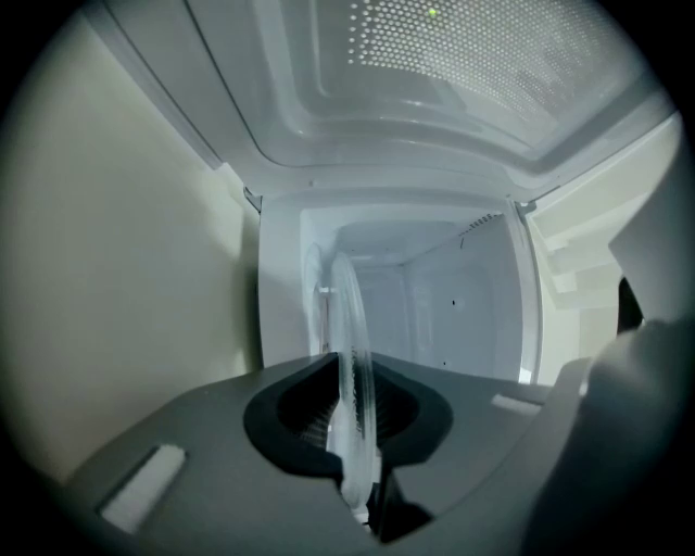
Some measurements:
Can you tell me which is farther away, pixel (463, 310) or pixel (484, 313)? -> pixel (463, 310)
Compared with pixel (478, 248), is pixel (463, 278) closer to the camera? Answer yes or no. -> no
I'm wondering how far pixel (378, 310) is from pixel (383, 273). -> about 0.074 m
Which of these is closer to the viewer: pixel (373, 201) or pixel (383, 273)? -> pixel (373, 201)
